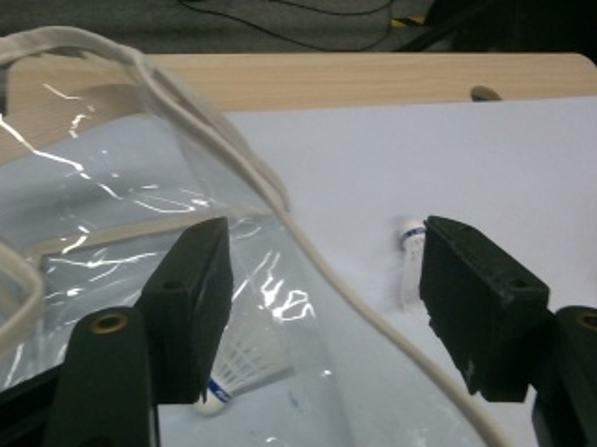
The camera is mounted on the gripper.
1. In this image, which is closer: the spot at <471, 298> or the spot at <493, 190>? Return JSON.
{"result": "spot at <471, 298>"}
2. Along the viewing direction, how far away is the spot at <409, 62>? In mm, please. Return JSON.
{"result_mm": 532}
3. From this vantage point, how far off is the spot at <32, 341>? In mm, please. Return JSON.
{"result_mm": 264}
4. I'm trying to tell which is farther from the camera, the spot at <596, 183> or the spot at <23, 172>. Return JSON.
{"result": "spot at <596, 183>"}
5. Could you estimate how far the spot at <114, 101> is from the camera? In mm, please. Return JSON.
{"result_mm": 263}
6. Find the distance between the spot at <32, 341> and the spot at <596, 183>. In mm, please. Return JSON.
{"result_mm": 591}
